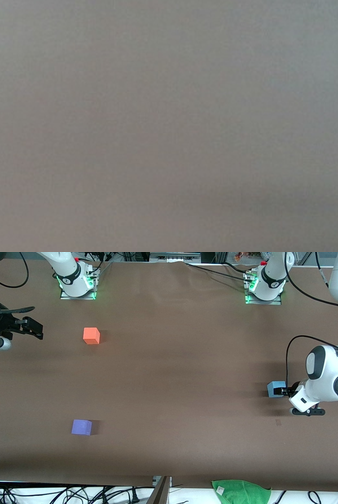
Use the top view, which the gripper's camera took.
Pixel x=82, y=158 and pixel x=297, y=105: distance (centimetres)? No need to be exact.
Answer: 24 cm
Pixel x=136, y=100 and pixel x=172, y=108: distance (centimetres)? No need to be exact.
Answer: 4 cm
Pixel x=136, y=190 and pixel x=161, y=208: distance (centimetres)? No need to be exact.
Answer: 4 cm
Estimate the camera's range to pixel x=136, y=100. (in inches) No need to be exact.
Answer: 22 in
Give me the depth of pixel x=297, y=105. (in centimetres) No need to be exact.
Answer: 59 cm
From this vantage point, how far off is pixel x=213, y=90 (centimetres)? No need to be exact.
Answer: 57 cm
